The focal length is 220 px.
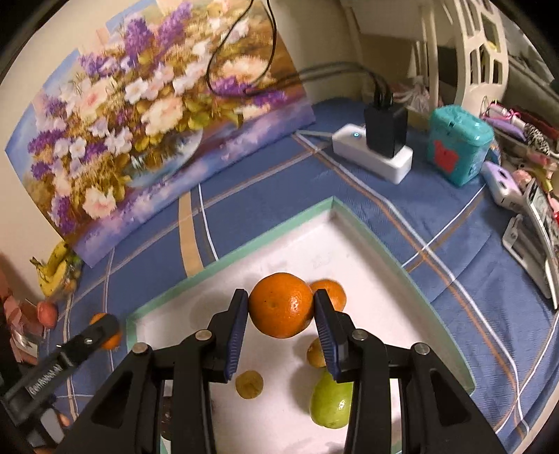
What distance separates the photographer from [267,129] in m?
0.35

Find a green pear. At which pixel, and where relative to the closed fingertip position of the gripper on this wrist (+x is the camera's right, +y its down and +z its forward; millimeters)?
(330, 405), offset (34, 76, -19)

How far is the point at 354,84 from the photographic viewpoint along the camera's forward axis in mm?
404

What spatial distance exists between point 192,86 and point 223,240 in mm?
258

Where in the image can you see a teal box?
(458, 147)

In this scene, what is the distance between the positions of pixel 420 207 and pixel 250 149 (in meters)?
0.29

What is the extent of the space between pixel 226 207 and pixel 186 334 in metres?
0.18

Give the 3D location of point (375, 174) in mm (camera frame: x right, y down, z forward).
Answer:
(131, -89, 260)

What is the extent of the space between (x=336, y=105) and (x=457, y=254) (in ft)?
1.30

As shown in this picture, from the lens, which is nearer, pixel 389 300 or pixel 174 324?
pixel 389 300

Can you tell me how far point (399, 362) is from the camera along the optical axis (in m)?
0.06

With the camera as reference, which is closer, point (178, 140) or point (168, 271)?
point (168, 271)

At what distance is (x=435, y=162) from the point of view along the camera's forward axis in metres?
0.22

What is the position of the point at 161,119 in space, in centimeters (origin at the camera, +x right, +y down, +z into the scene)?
(-19.2, -19.9, 27.4)

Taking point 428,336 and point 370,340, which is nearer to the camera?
point 370,340

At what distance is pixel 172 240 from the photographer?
0.30 meters

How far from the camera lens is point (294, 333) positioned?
0.366ft

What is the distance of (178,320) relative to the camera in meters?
0.22

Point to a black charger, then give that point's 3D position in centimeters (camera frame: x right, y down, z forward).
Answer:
(381,147), at (12.7, -11.4, 22.5)

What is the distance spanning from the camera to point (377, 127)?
205mm
